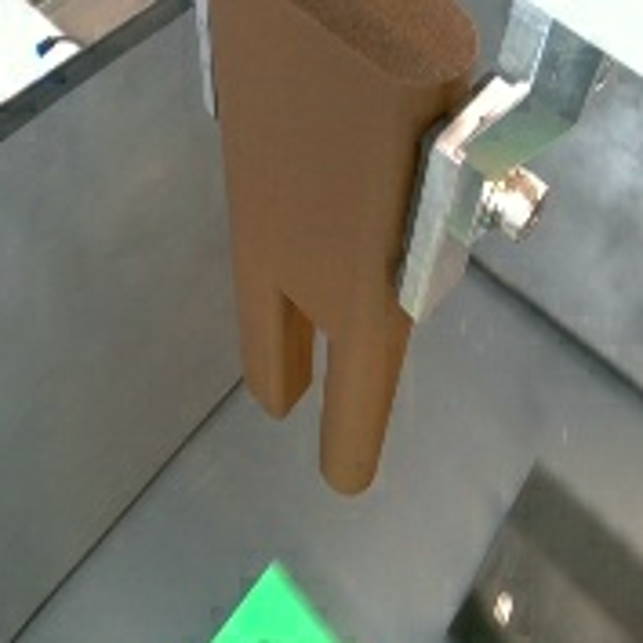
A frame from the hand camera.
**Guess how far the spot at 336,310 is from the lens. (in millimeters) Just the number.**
160

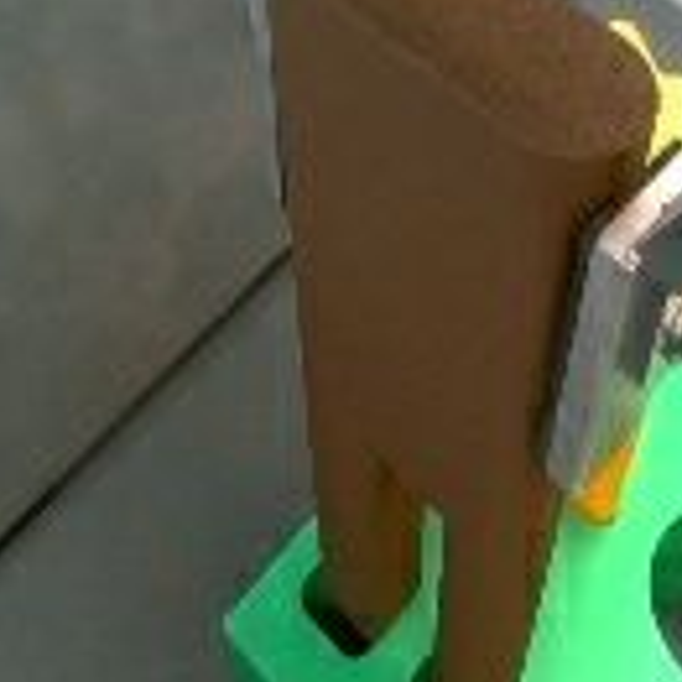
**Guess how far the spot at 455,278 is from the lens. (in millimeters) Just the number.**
135

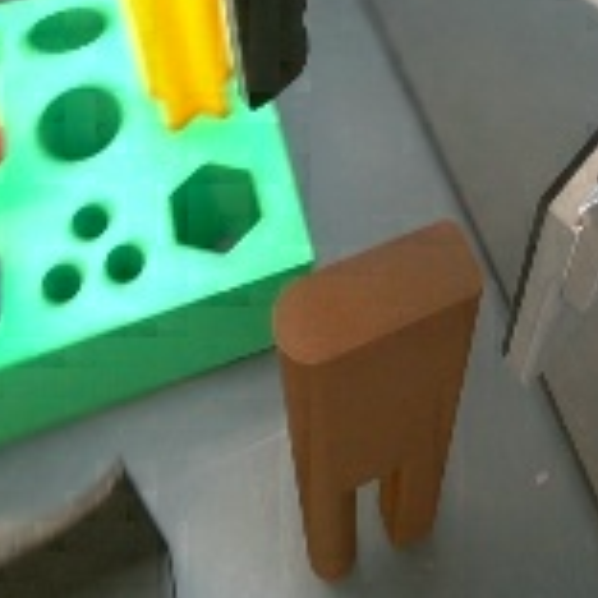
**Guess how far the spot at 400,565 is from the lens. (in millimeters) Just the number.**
288

